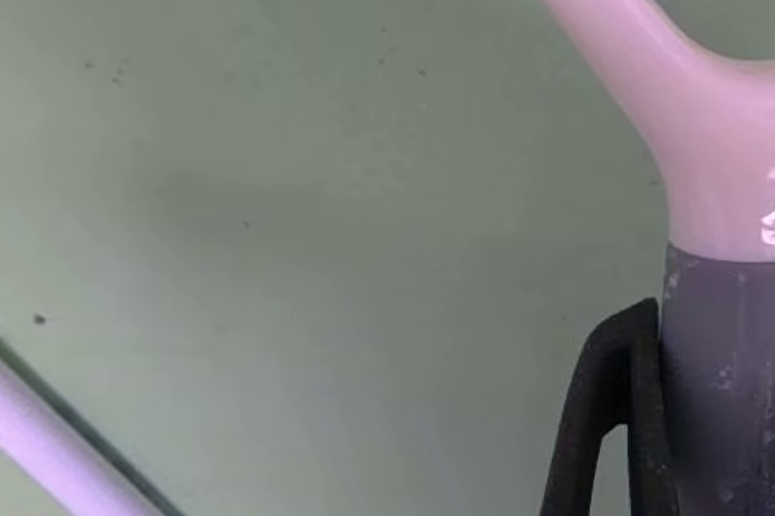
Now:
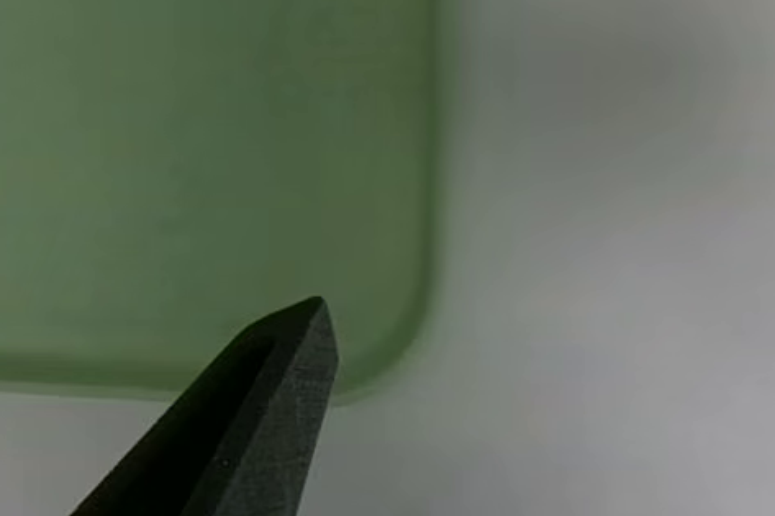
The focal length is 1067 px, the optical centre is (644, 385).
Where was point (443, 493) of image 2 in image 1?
out of view
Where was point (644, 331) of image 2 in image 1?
out of view
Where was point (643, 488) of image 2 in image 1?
out of view
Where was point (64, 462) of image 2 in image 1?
out of view
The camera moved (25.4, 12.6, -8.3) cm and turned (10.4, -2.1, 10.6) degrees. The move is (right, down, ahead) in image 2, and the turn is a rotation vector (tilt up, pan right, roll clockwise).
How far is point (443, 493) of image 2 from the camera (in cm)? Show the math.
Match in image 1: out of view, so can't triangulate
Depth ≈ 27.5 cm
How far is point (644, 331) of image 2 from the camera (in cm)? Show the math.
Match in image 1: out of view, so can't triangulate
Depth ≈ 26.9 cm
